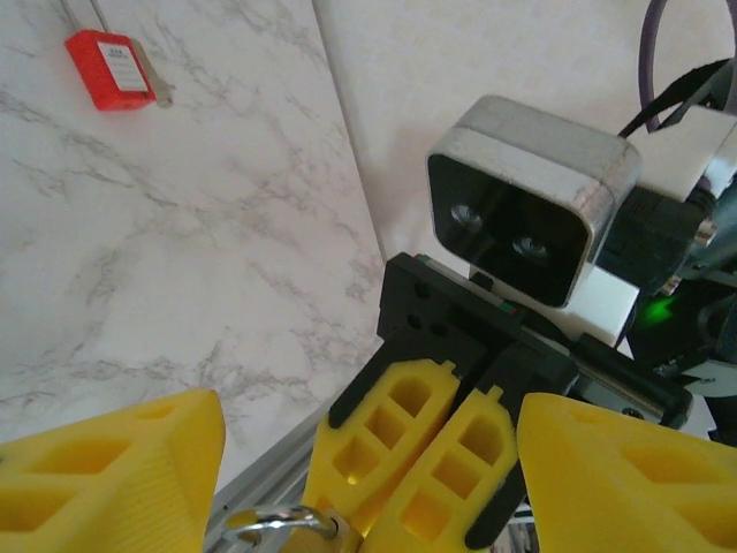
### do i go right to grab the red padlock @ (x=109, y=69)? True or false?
false

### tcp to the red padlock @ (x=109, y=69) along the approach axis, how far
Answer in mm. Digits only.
246

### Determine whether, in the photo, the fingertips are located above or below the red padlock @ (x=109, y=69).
below

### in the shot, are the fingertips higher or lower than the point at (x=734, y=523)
higher

